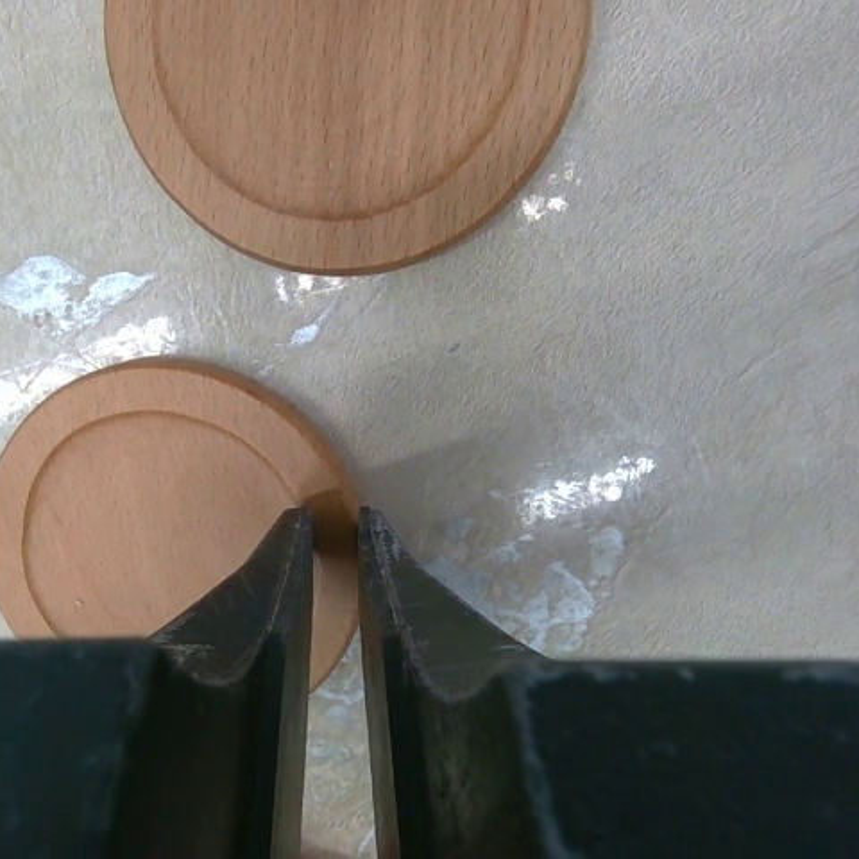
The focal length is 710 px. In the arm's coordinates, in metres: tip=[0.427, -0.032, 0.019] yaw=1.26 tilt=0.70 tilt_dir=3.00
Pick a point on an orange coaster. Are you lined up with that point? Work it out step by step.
Orange coaster: pixel (339, 135)
Spot straight below the gripper: (338, 523)
Offset right in the picture ~ 0.001 m
Offset up in the picture ~ 0.077 m
Picture right, in the arm's axes = (cos(yaw), sin(yaw)) = (cos(1.26), sin(1.26)) = (0.306, 0.952)
Picture up, in the arm's axes = (-sin(yaw), cos(yaw)) = (-0.952, 0.306)
Move = offset right * picture right + offset up * picture up = 0.001 * (0.306, 0.952) + 0.077 * (-0.952, 0.306) = (-0.073, 0.025) m
New position = tip + move = (0.427, -0.032) + (-0.073, 0.025) = (0.354, -0.007) m
Length of the move = sqrt((-0.073)**2 + 0.025**2) = 0.077 m
Lined up (within 0.02 m)? 0.077 >= 0.02, so no
